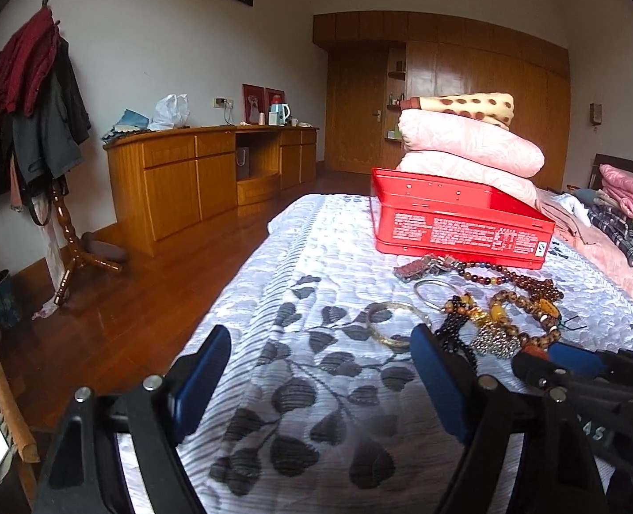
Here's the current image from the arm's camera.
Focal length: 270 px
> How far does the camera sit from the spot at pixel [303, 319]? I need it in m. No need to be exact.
0.19 m
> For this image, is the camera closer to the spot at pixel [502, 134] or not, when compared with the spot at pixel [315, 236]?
no
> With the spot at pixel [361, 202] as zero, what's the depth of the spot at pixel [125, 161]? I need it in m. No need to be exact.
0.70 m
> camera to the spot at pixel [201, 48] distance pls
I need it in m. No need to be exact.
1.60 m
